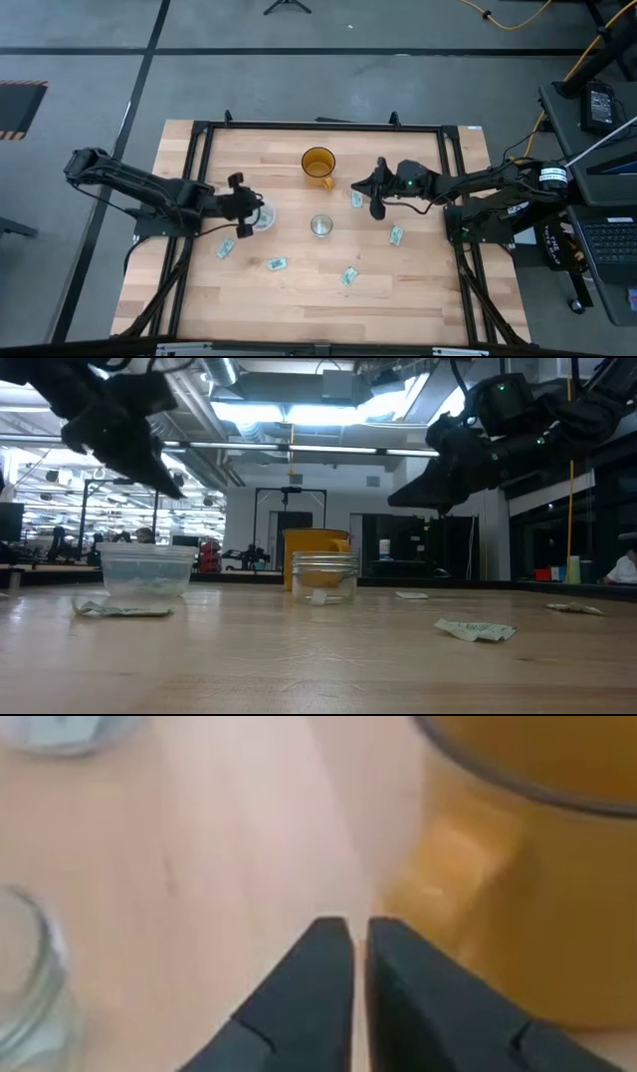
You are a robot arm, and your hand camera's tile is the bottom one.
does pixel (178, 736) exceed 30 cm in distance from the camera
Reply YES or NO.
YES

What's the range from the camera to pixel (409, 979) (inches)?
About 3.4 in

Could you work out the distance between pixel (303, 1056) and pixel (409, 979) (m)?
About 0.021 m

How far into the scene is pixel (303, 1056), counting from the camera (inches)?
About 2.7 in

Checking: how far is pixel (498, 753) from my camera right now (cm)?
About 26.3 cm

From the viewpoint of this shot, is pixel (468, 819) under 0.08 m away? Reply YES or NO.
NO

